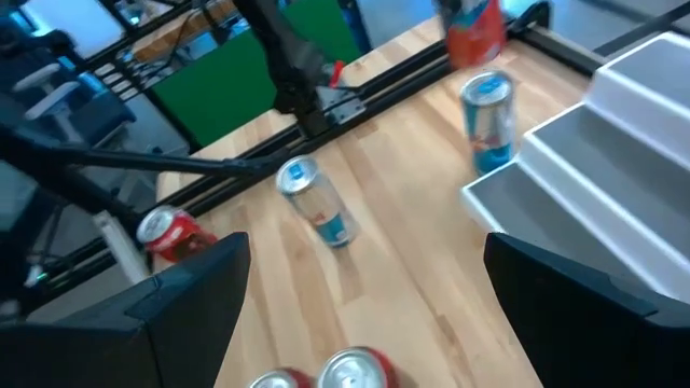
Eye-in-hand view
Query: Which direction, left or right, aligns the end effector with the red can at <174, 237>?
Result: left
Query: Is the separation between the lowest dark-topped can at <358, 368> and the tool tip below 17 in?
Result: yes
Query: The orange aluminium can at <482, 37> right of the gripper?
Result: yes
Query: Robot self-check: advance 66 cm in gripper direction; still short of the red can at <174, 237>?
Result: no
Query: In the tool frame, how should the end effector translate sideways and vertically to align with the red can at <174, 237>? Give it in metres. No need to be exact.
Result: 0.23 m left, 0.16 m down
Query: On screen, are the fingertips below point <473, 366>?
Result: no
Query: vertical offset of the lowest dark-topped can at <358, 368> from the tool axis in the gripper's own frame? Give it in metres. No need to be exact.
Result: 0.16 m down
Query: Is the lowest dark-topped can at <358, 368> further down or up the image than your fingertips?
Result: down
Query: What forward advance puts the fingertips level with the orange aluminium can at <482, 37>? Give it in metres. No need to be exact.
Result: approx. 0.32 m
